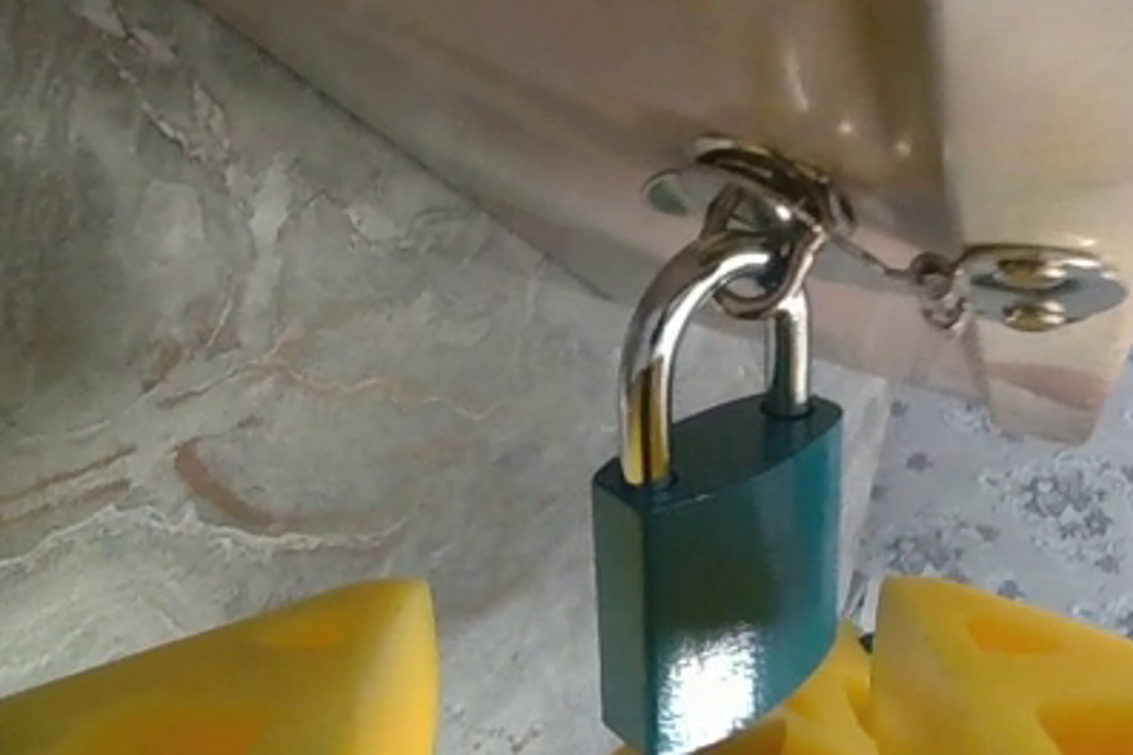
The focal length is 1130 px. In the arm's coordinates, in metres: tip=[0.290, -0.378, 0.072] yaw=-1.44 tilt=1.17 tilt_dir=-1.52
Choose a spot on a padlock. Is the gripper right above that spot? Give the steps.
Padlock: pixel (716, 504)
Where the gripper would land: (639, 636)
Error right in the picture ~ 0.006 m
Error up in the picture ~ 0.010 m
Picture right, in the arm's axes = (cos(yaw), sin(yaw)) = (cos(-1.44), sin(-1.44)) = (0.130, -0.991)
Picture up, in the arm's axes = (-sin(yaw), cos(yaw)) = (0.991, 0.130)
Move = error right * picture right + error up * picture up = 0.006 * (0.130, -0.991) + 0.010 * (0.991, 0.130) = (0.011, -0.005) m
Target = tip + move = (0.290, -0.378) + (0.011, -0.005) = (0.301, -0.383) m
Distance to move = sqrt(0.011**2 + (-0.005)**2) = 0.012 m
Lined up (within 0.02 m)? 0.012 < 0.02, so yes
